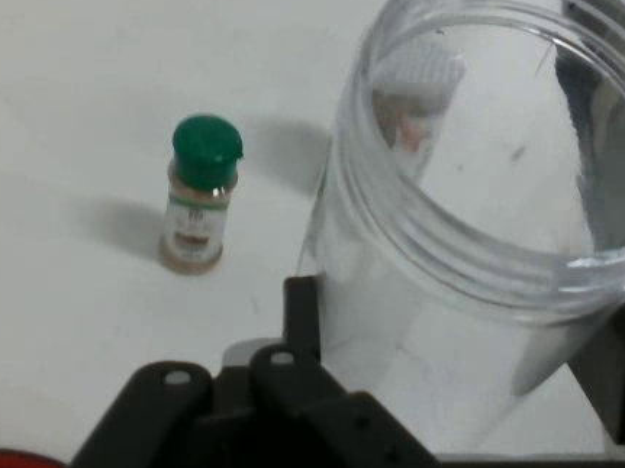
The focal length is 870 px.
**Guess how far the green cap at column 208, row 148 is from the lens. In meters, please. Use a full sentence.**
The distance between the lens and the green cap at column 208, row 148 is 0.44 meters.

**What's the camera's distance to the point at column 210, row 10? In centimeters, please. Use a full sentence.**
The z-distance from the camera to the point at column 210, row 10 is 67 centimeters.

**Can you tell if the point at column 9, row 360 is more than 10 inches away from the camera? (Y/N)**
Y

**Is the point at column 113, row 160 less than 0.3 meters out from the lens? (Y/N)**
N

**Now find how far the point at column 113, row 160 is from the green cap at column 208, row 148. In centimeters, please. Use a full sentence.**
The 3D distance between the green cap at column 208, row 148 and the point at column 113, row 160 comes to 14 centimeters.

